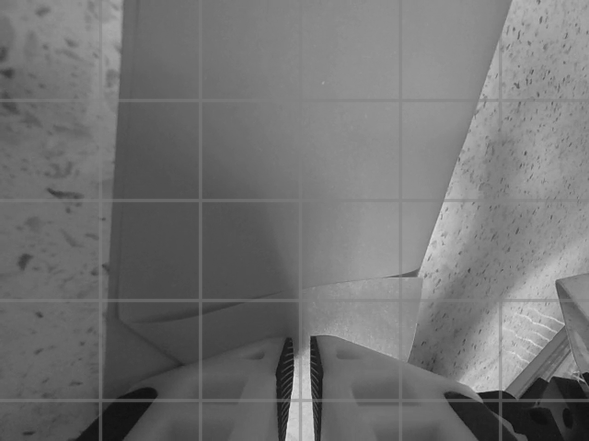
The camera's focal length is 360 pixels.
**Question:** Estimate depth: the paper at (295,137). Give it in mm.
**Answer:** about 74 millimeters

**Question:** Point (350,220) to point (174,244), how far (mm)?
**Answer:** about 46 millimeters

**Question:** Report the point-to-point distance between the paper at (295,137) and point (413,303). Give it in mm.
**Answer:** about 83 millimeters

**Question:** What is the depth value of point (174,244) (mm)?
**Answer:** about 64 millimeters

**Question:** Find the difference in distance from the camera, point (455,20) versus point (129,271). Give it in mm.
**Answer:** about 34 millimeters

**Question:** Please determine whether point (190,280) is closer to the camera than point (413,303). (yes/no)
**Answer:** yes

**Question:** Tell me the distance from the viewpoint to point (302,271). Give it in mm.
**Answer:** about 87 millimeters

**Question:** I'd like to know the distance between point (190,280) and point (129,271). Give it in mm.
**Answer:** about 12 millimeters

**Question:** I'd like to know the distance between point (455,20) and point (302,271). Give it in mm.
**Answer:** about 78 millimeters

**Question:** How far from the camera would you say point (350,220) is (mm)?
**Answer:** about 93 millimeters

